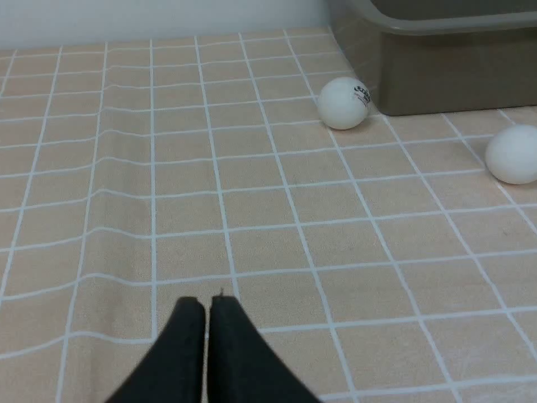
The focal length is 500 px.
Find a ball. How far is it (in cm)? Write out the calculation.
Location: (518, 153)
Edges: (518, 125), (518, 184)
Apparent size = 184 − 125 = 59 px
Actual size ≈ 3.9 cm
Distance from the camera = focal length × actual size / apparent size = 500 × 3.9 / 59 = 33.1 cm
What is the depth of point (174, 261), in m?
0.31
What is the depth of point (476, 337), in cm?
26.3
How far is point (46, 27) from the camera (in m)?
0.54
